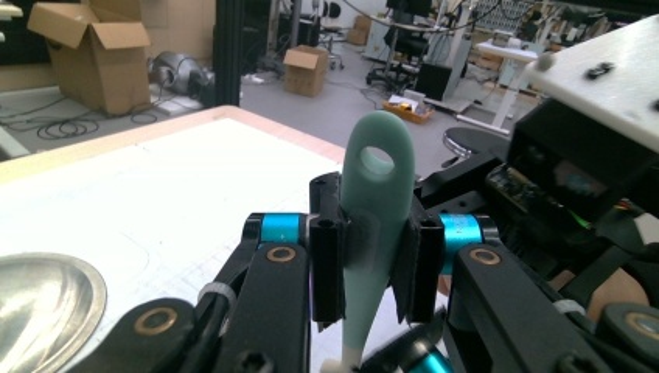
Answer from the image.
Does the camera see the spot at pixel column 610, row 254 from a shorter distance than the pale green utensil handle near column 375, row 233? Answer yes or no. No
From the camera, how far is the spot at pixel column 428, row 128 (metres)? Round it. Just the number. 2.82
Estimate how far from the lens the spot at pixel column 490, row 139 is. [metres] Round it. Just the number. 1.41
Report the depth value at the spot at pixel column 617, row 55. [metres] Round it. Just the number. 0.11
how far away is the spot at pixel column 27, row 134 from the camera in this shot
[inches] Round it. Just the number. 65
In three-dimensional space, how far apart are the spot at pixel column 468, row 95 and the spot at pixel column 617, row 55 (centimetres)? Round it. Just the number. 416
